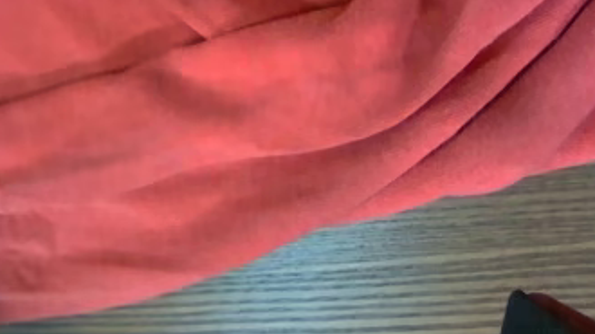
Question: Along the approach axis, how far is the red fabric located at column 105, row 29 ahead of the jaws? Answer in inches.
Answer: Looks like 4.9in.

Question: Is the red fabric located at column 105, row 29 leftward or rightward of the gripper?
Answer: From what I can see, left.

